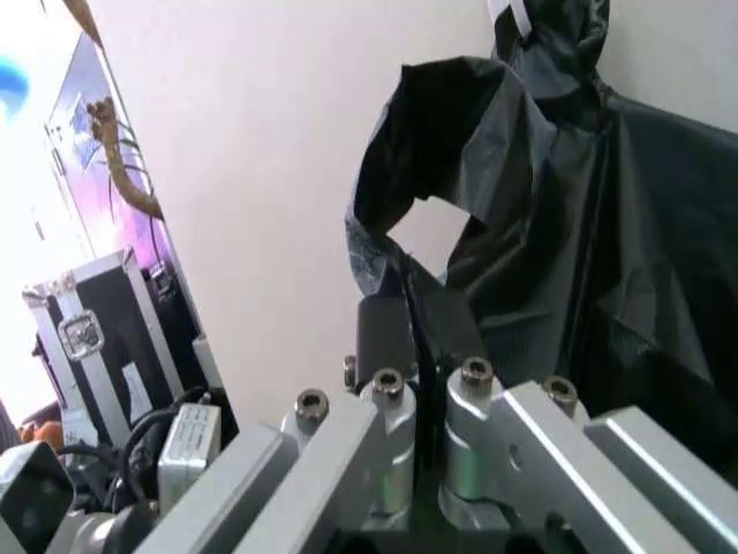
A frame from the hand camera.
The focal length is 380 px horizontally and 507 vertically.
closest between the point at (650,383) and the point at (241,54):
the point at (650,383)
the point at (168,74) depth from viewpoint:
54 cm
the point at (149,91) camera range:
58 cm
